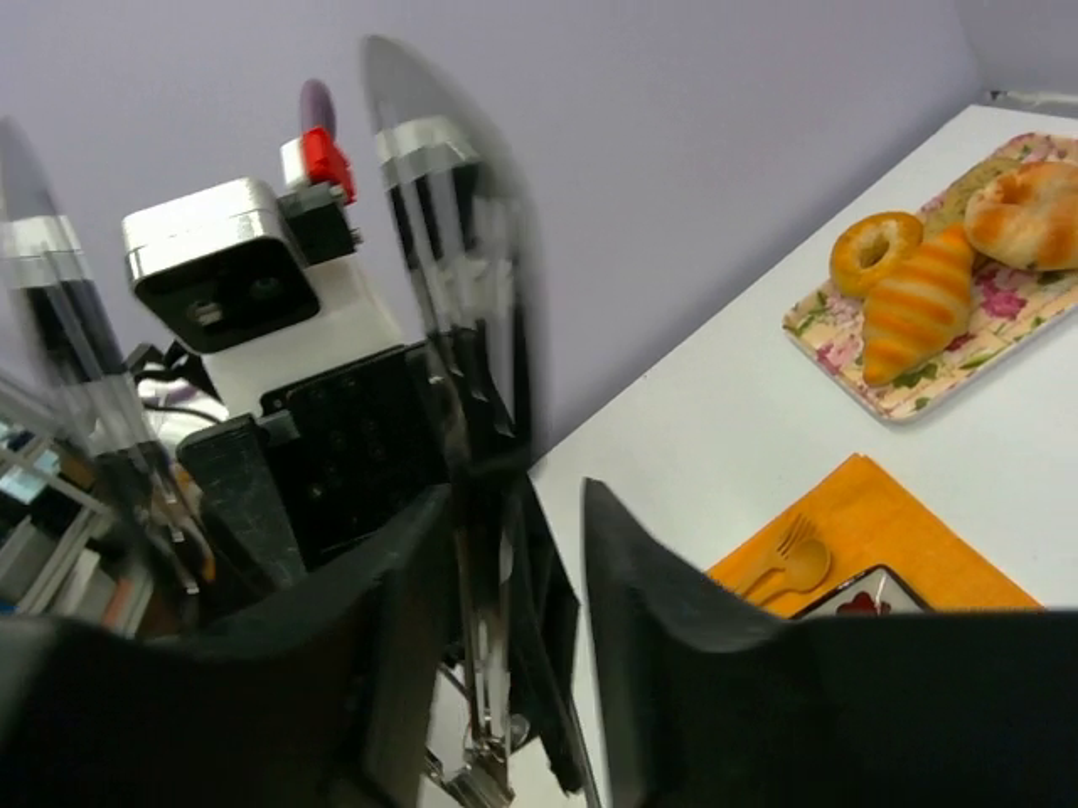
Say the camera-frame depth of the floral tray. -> approximately 540 mm
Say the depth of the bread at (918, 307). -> approximately 540 mm
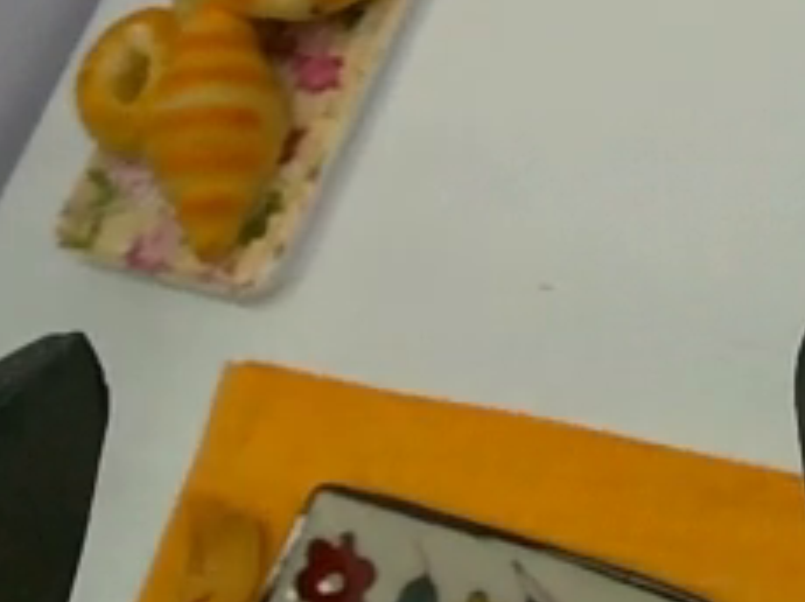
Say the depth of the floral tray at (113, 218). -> approximately 832 mm
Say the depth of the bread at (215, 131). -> approximately 730 mm
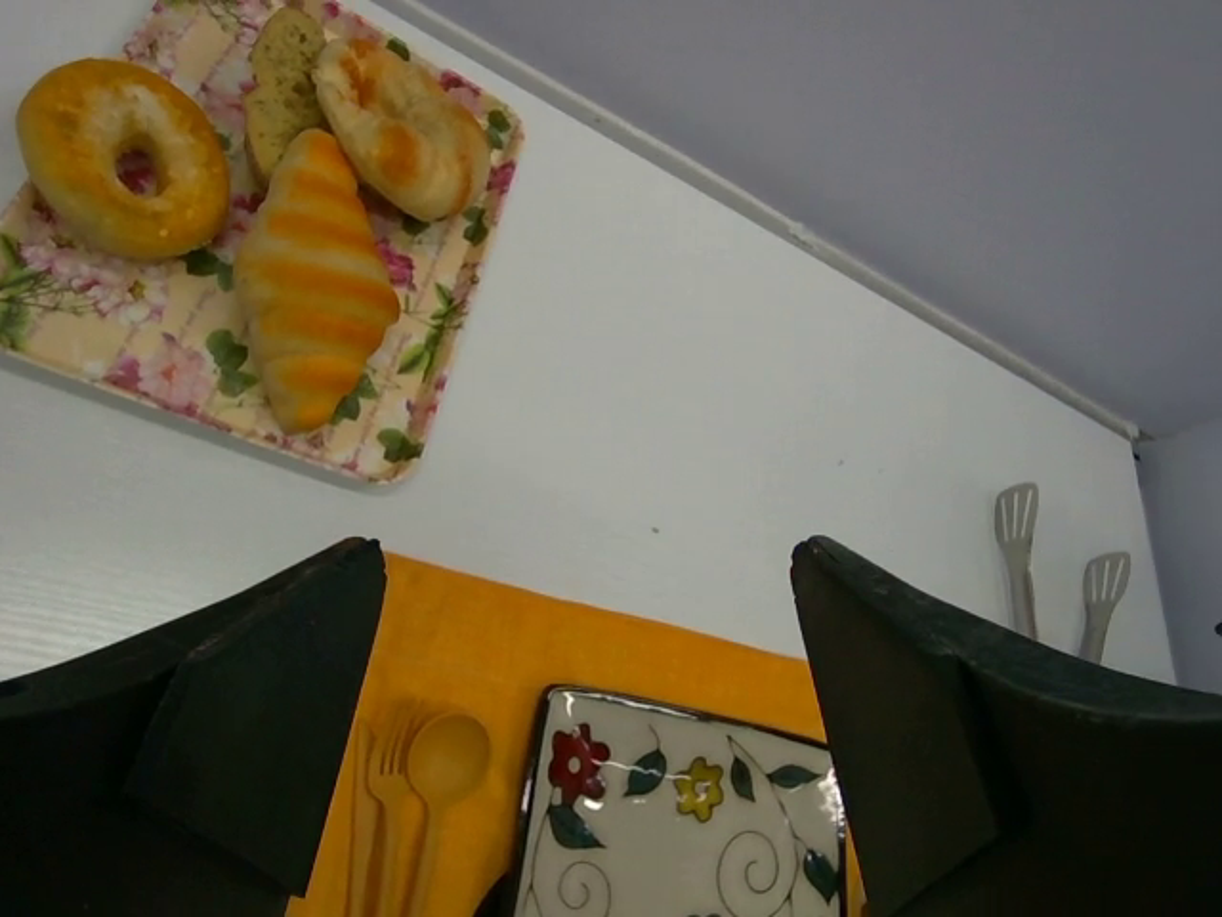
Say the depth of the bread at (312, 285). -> approximately 354 mm
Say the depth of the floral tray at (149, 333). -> approximately 362 mm
